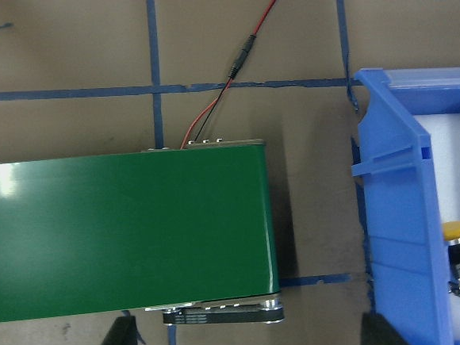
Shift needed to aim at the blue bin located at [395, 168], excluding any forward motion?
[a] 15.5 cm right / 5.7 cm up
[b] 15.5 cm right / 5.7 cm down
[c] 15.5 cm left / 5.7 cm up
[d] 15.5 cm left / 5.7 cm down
a
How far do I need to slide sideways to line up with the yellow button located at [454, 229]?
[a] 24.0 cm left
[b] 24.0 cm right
b
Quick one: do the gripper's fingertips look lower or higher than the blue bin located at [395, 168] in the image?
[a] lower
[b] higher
a
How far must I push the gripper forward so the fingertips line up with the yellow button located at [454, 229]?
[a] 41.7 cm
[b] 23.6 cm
b
